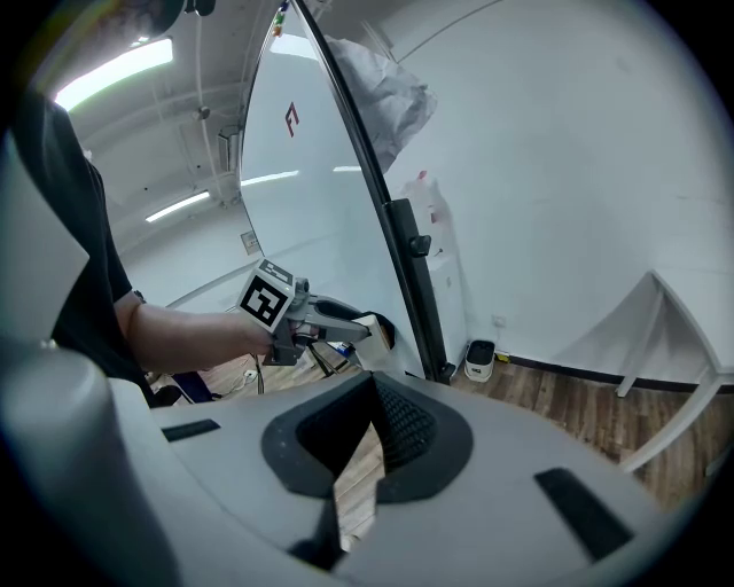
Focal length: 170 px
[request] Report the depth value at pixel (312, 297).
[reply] 303 mm
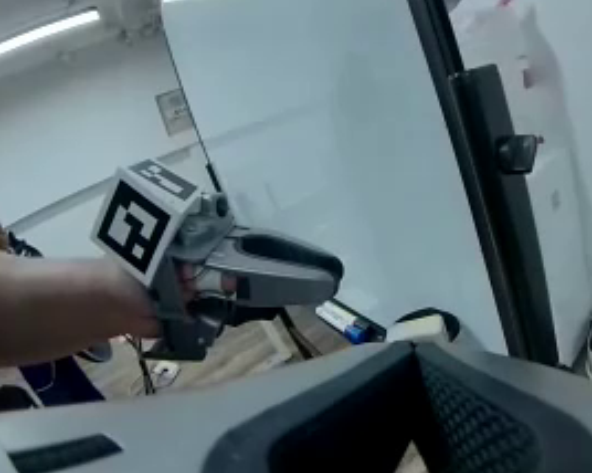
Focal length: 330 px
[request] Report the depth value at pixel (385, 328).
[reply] 492 mm
